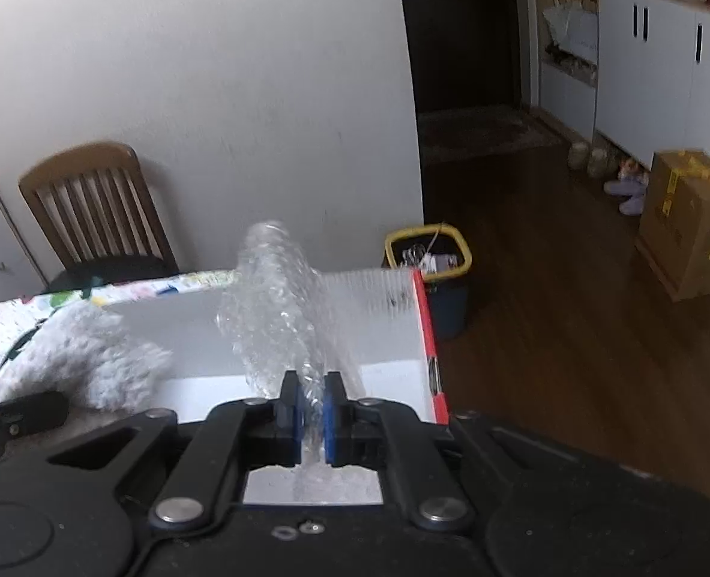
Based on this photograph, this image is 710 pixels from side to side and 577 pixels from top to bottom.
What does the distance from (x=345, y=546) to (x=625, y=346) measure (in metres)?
1.468

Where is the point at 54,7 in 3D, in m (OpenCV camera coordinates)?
(-0.737, -0.712, 0.768)

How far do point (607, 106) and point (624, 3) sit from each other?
552 millimetres

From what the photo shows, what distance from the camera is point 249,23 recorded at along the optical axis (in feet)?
3.000

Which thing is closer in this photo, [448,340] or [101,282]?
[101,282]

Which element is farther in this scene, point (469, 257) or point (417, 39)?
point (417, 39)

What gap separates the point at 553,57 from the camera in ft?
7.428

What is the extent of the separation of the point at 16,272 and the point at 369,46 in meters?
1.245

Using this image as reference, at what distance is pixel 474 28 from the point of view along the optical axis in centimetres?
237.0

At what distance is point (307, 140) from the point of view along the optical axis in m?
1.137

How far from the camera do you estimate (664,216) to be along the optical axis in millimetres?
1299

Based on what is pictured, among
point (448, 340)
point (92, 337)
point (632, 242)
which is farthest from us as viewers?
point (632, 242)

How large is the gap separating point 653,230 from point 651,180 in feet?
0.599

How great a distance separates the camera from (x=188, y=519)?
0.052 m

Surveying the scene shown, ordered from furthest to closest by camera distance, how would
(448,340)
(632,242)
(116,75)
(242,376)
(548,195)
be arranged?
1. (548,195)
2. (632,242)
3. (448,340)
4. (116,75)
5. (242,376)

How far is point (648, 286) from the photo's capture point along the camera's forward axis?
139.2cm

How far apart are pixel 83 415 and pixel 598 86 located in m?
2.417

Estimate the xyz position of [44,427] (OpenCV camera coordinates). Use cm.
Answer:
(-13.4, 6.3, 15.5)

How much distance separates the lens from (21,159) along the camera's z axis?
1008mm

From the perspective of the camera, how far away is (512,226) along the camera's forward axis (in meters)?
1.765

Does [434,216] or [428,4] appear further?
[428,4]

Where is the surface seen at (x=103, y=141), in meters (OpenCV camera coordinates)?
(-0.648, -0.385, 0.988)

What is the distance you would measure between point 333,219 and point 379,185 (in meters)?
0.170
